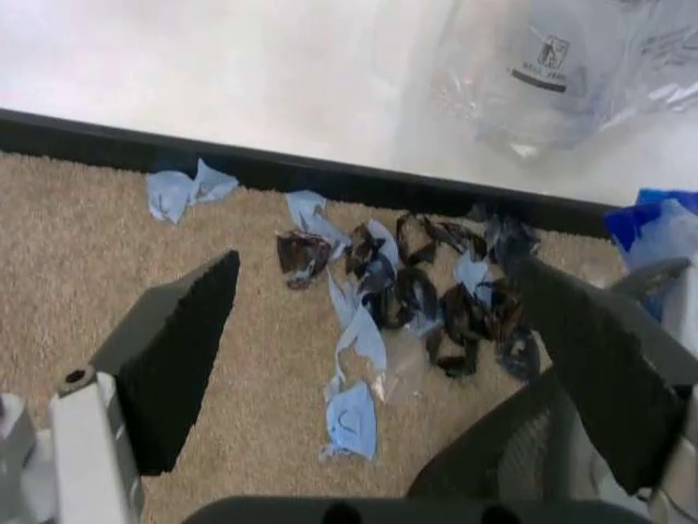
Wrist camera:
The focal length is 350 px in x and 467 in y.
[request] How far into the scene is the spot at <331, 265>, counting from the camera?
[reply] Around 42.8 cm.
[request] distance from camera to the spot at <220, 151>?
[reply] Around 41.6 cm.
[request] does the spot at <327, 444> sit further than 70 cm away from the lens
[reply] No.
[request] Now find how far the spot at <220, 151> is from the spot at <312, 332>.
[reply] Around 19.3 cm.
